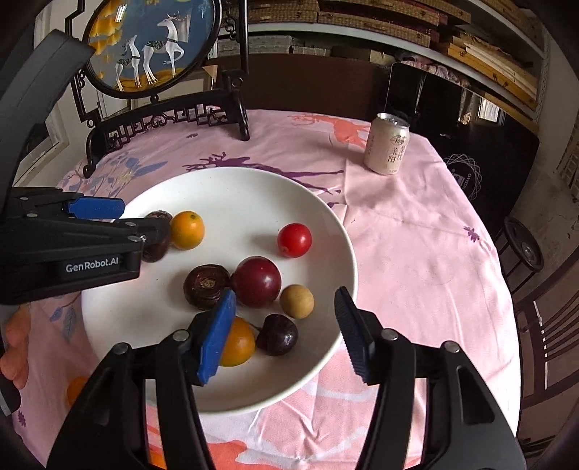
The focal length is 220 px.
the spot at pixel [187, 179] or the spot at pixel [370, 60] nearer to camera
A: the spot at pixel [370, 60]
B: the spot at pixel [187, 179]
B
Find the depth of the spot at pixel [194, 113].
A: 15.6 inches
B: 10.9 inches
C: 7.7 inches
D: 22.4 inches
A
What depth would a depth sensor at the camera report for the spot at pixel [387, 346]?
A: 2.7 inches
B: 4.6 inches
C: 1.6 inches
A
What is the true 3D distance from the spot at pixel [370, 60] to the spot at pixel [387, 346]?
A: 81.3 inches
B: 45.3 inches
B
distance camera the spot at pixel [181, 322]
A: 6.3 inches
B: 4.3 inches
A
